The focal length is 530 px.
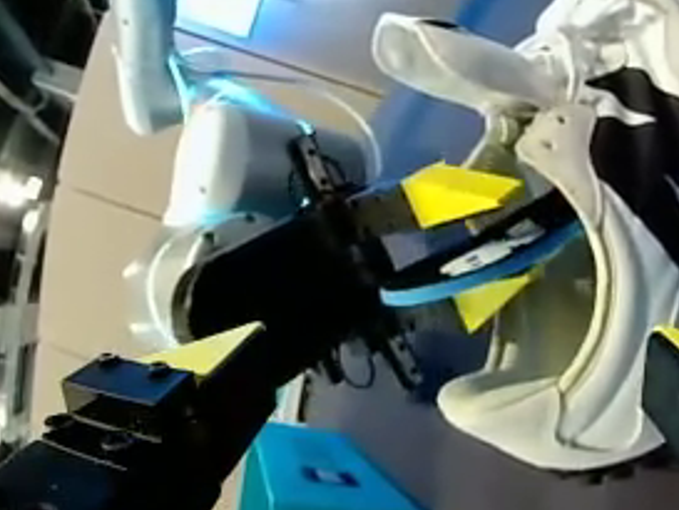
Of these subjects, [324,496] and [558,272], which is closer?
[558,272]

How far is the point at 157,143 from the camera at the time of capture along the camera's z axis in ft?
7.319

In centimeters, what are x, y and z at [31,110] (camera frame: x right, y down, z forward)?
(-375.5, -141.2, 532.8)

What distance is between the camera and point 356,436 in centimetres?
71.3

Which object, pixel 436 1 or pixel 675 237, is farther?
pixel 436 1

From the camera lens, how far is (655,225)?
169mm

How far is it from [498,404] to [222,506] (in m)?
2.700

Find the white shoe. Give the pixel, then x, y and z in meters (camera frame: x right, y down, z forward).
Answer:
(655,175), at (0.121, -0.027, 0.175)

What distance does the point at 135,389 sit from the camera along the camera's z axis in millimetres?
81

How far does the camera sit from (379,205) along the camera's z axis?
0.231m

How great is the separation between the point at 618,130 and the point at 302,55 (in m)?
2.291

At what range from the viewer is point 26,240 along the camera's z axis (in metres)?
5.583

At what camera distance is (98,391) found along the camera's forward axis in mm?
79

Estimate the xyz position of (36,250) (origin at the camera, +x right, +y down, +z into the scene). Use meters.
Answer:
(-3.679, 0.153, 5.608)

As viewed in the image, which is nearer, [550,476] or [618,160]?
[618,160]

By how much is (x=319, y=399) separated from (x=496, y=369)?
82.2 cm

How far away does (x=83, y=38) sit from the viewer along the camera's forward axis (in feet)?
17.120

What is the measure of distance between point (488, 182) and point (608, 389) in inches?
3.54
